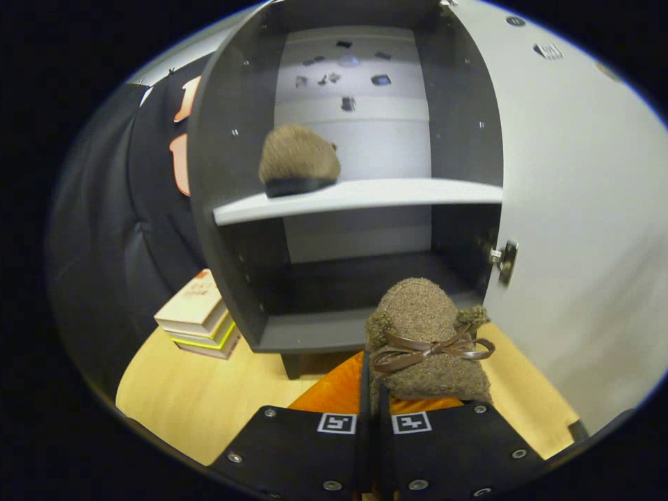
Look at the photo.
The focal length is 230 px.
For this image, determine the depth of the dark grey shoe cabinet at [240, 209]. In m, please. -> 0.221 m
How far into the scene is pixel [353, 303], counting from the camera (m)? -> 0.354 m
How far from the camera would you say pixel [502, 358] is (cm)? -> 27.3 cm
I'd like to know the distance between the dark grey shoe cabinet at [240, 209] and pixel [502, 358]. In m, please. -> 0.471 m
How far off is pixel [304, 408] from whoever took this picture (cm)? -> 7.6 cm
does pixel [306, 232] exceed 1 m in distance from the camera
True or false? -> false
